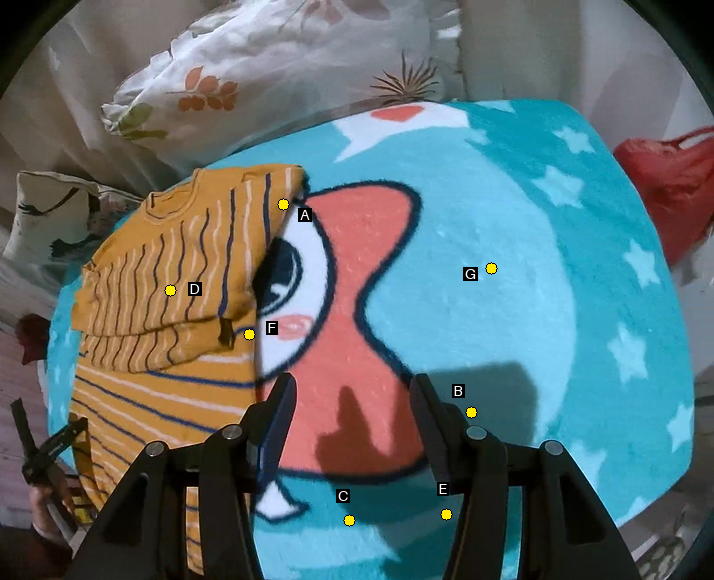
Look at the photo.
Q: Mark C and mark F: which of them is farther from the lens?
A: Probably mark F.
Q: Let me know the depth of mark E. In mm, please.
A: Estimated at 140 millimeters.
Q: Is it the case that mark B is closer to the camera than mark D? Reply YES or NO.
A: YES.
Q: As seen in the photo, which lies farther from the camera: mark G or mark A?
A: Mark A is the more distant one.
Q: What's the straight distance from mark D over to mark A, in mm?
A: My estimate is 147 millimeters.
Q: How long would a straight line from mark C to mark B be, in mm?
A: Around 117 millimeters.
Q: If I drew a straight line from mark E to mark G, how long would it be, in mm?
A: I'd say 181 millimeters.
